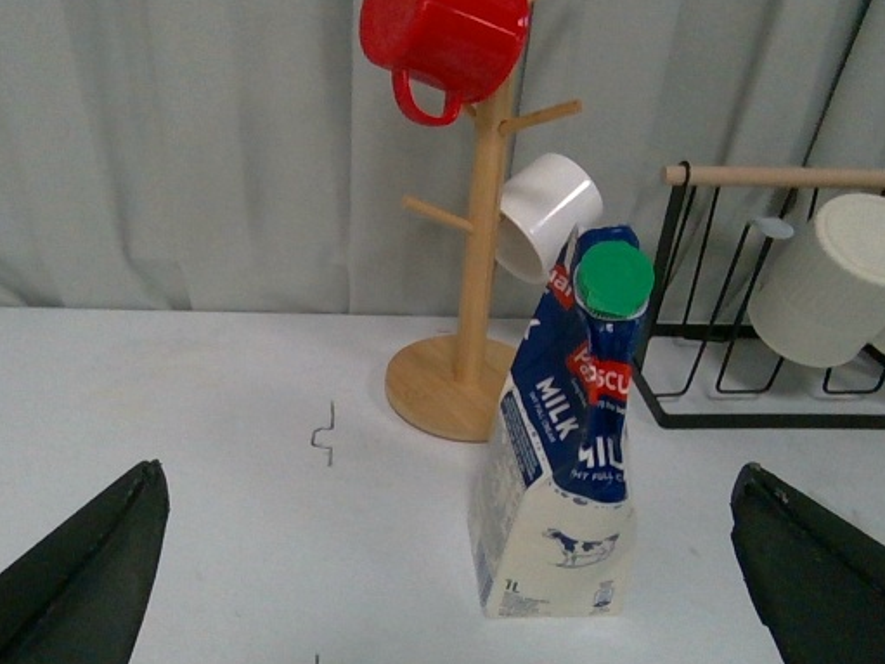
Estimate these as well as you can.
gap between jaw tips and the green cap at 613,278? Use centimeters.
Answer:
20.1 cm
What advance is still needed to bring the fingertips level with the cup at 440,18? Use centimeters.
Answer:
30.5 cm
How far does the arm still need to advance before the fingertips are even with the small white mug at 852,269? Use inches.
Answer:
11.6 in
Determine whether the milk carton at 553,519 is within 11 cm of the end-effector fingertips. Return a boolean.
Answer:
false
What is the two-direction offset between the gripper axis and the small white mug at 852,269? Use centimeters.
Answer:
28.0 cm right, 10.9 cm down
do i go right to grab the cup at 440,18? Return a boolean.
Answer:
true
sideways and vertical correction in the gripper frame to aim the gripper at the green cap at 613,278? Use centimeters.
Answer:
8.8 cm right, 5.4 cm down
